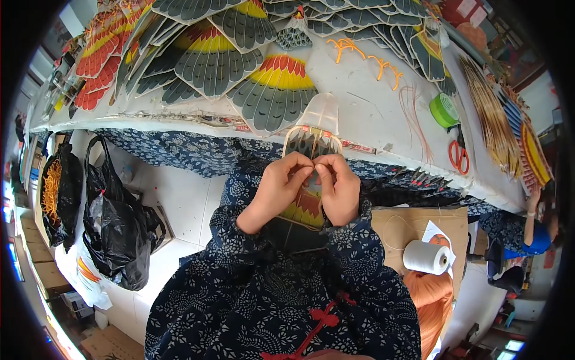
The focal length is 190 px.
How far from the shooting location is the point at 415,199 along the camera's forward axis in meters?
0.74

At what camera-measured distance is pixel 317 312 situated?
9.91 inches

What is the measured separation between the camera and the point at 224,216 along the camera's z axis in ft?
1.06

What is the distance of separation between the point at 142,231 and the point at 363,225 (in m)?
0.90

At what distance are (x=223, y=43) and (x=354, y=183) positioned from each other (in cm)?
41.0

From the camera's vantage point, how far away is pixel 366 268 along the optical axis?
11.17 inches

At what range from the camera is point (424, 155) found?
0.38 metres

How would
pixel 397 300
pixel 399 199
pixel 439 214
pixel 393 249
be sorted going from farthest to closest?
pixel 399 199, pixel 439 214, pixel 393 249, pixel 397 300

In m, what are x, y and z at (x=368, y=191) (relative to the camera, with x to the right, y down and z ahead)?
(0.378, 0.036, 0.815)

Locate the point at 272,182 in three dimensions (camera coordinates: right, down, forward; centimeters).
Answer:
(-2.4, -0.3, 28.0)

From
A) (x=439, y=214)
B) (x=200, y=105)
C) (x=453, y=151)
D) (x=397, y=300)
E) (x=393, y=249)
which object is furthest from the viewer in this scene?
(x=439, y=214)

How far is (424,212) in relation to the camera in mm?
609

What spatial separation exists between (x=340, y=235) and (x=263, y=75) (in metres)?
0.36

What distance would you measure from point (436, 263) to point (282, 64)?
69.4 cm

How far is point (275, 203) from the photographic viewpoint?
28.0cm

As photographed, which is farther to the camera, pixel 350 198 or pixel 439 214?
pixel 439 214

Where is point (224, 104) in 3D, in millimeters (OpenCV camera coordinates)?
(-137, -169, 353)

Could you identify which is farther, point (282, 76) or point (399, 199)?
point (399, 199)

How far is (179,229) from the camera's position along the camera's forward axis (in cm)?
108.6

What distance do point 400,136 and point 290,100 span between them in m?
0.27

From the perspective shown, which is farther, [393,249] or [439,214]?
[439,214]

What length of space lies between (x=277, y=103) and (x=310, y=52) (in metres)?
0.21

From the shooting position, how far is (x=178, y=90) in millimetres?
343
